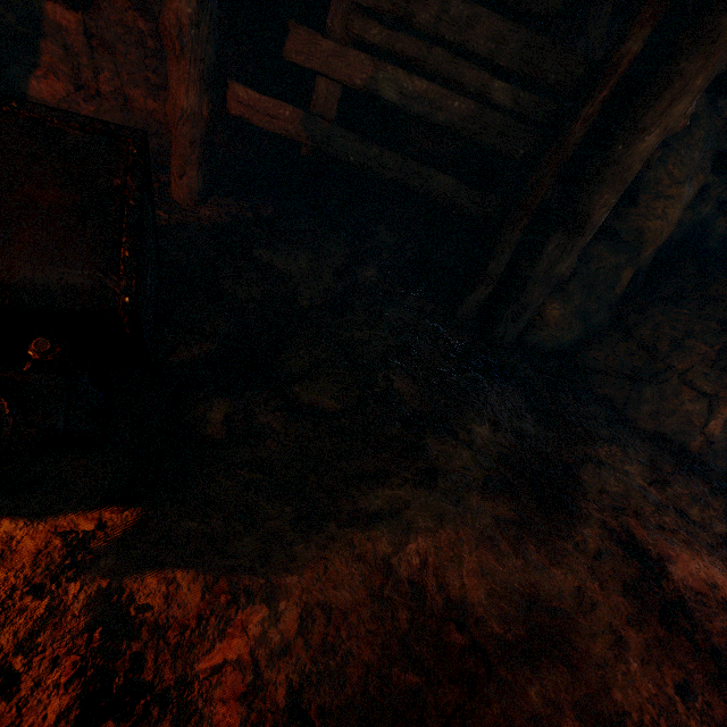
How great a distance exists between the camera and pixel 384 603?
1.62 meters

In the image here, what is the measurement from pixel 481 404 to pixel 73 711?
101 inches

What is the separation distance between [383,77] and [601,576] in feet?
12.5

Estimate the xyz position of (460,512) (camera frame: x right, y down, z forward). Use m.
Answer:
(0.55, 0.84, 2.05)

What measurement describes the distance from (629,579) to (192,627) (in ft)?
8.08

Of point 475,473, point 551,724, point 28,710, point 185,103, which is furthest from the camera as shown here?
point 185,103

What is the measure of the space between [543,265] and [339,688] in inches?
127

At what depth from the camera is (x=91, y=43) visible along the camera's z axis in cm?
342

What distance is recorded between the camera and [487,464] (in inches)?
94.4

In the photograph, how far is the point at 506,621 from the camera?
179 centimetres

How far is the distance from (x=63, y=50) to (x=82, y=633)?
4.74m

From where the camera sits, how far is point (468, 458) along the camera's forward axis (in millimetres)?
2359

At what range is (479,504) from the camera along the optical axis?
2.13 m

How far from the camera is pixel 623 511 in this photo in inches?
104

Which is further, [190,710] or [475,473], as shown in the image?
[475,473]

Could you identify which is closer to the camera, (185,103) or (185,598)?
(185,598)

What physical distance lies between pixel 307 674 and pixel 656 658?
6.01 ft

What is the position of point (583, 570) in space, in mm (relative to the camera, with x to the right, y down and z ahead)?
(1312, 1238, 2170)

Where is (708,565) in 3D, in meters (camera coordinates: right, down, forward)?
(2.34, 1.37, 2.46)

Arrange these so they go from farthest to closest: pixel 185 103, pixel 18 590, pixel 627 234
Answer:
pixel 627 234
pixel 185 103
pixel 18 590

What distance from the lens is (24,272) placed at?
1.19 metres

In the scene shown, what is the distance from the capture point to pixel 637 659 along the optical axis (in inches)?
72.9

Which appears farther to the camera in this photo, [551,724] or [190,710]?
[551,724]
